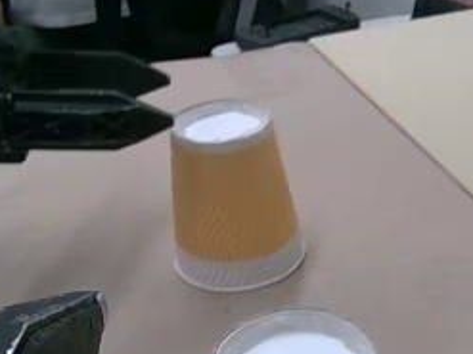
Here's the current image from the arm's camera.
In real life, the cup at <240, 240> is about 0.10 meters long.
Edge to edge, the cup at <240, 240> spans 0.06 meters.
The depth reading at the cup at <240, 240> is 0.39 meters.
